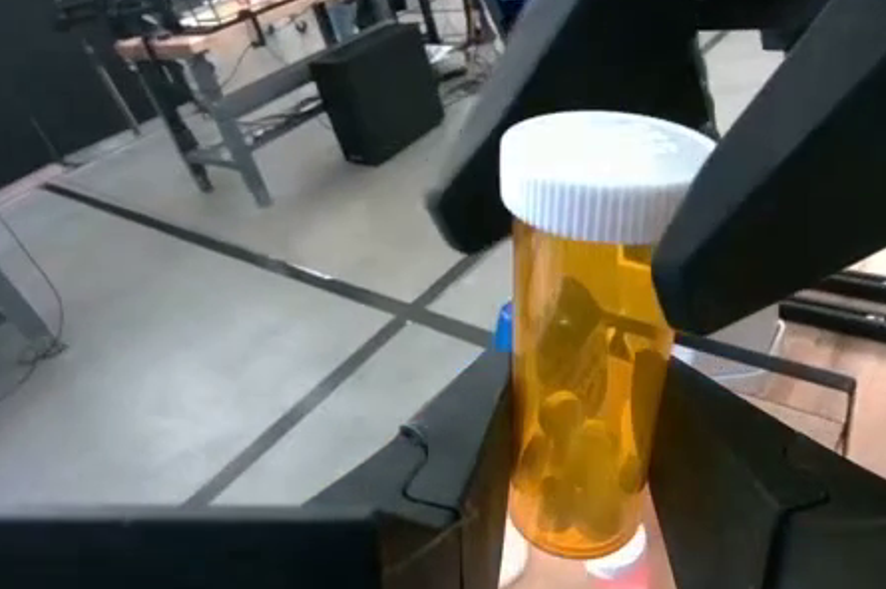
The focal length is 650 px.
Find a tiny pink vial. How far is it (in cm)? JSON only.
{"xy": [618, 572], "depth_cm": 25.4}
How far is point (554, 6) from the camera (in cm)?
11.5
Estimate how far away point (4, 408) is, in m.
2.208
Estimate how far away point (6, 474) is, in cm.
193.2
